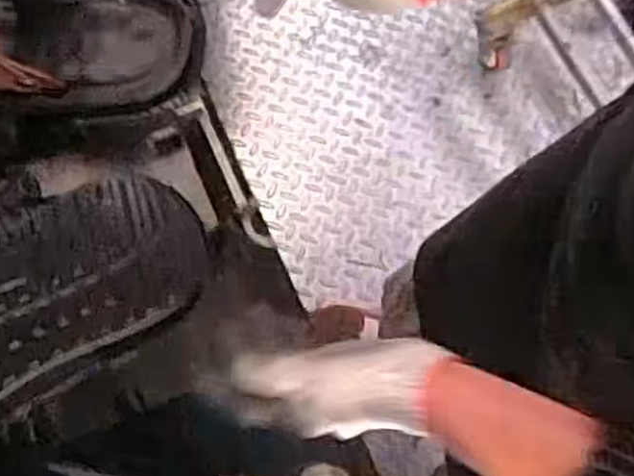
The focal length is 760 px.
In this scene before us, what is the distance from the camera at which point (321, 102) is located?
54.57 inches

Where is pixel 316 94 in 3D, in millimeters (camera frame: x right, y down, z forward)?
(-10, -256, 1386)

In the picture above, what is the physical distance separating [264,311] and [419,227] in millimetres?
812

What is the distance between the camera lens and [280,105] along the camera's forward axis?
4.499ft

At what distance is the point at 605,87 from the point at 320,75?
51.2 cm

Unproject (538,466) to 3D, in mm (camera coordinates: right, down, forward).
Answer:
(110, 120, 445)

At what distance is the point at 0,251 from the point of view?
0.41 meters

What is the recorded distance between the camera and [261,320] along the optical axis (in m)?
0.56

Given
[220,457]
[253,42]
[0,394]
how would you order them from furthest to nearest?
[253,42], [220,457], [0,394]

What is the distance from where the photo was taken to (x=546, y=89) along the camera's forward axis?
58.56 inches

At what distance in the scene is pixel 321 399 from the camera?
0.47m

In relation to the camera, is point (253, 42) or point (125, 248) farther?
point (253, 42)

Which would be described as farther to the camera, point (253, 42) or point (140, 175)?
point (253, 42)

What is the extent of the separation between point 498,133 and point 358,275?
0.37m

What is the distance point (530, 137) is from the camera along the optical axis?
1460 millimetres

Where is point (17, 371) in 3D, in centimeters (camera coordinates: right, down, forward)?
(-16.6, 7.5, 40.1)

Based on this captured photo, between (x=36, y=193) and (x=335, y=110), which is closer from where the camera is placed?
(x=36, y=193)

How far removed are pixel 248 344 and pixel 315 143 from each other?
2.820ft

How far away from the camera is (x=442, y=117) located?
1.43 metres

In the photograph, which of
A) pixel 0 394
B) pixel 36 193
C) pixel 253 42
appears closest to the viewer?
pixel 0 394

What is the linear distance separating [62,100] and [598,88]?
4.112ft

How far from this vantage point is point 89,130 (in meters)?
0.46

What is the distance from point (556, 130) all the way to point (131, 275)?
1.19 metres
